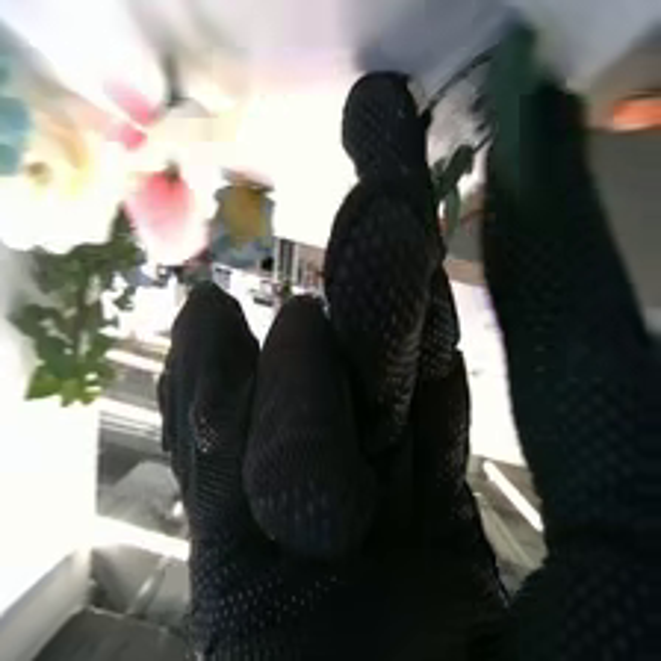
Need the closer of point (48,51) and the yellowish bloom located at (246,213) to the camera. (Use 'can't see it' if it's out of view.) -> point (48,51)
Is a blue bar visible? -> no
